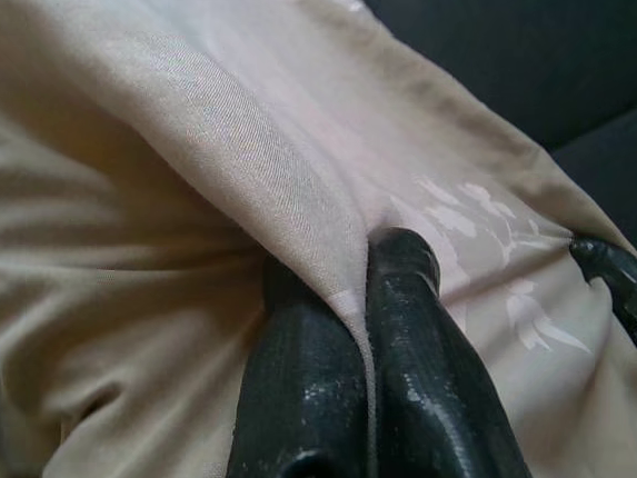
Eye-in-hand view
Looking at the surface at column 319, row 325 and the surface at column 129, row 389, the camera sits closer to the surface at column 319, row 325.
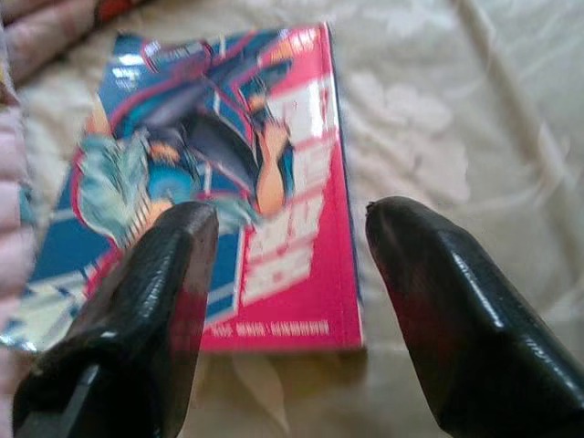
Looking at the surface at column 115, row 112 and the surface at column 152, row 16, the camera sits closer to the surface at column 115, row 112.
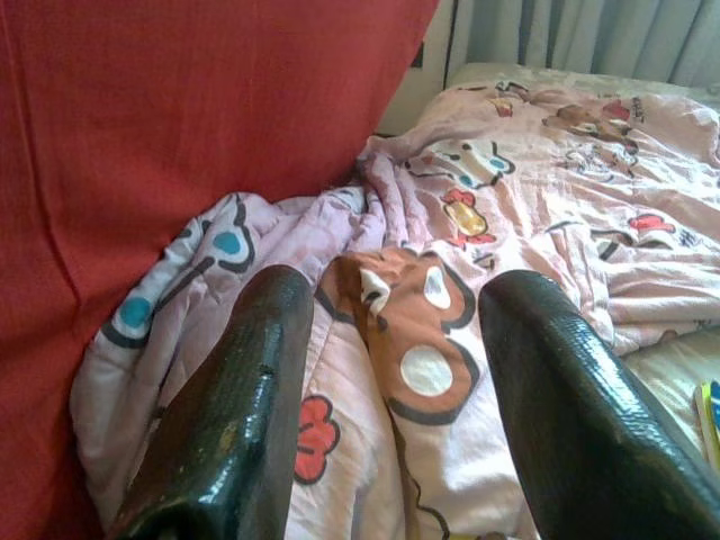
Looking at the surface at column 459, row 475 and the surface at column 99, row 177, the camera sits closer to the surface at column 99, row 177.
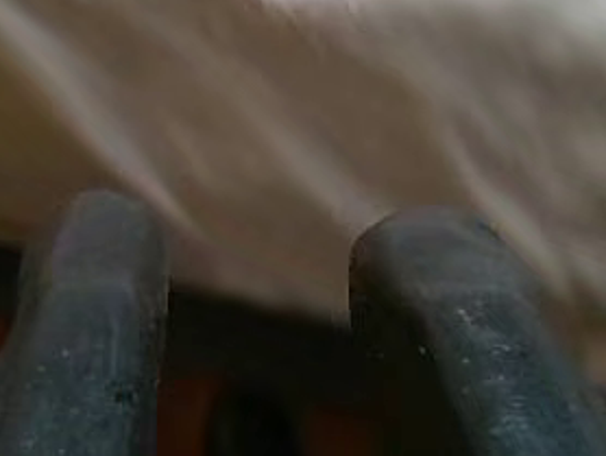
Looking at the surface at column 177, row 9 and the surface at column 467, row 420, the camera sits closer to the surface at column 467, row 420.
